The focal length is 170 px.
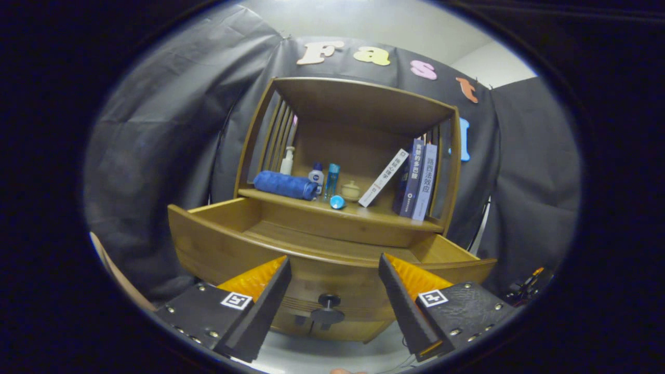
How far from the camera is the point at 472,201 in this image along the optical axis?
0.707 meters

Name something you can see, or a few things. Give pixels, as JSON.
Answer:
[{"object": "pale plain wall", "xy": [373, 21]}]

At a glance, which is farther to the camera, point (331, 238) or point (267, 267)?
point (331, 238)

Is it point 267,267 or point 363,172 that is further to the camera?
point 363,172

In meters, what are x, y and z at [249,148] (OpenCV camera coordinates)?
(-0.222, -0.132, 0.376)

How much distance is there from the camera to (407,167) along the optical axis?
50.0cm

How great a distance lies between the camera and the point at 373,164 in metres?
0.689

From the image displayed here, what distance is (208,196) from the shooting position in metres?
0.649

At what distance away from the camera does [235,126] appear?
25.61 inches

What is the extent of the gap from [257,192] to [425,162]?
458mm

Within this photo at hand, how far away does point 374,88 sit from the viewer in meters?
0.368

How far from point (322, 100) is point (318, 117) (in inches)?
6.23

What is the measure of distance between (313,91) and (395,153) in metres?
0.439

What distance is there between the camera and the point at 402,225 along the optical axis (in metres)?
0.356

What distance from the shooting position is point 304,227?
0.476m

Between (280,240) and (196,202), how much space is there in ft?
1.803

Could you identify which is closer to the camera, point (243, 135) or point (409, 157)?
point (409, 157)

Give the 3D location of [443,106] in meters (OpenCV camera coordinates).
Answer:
(0.301, -0.285, 0.349)
